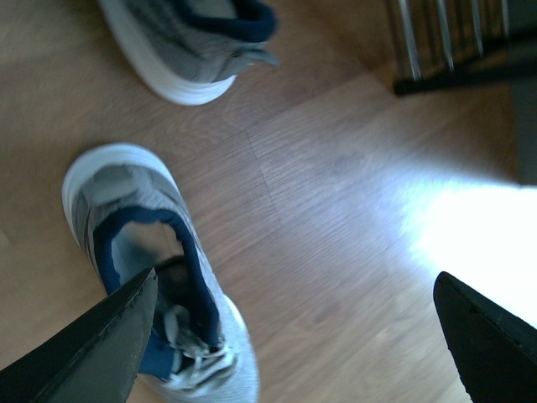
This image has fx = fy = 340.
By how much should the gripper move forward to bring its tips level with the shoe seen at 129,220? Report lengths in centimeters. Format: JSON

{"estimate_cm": 8.8}

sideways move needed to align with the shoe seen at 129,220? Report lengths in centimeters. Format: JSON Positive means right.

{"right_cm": -9.0}

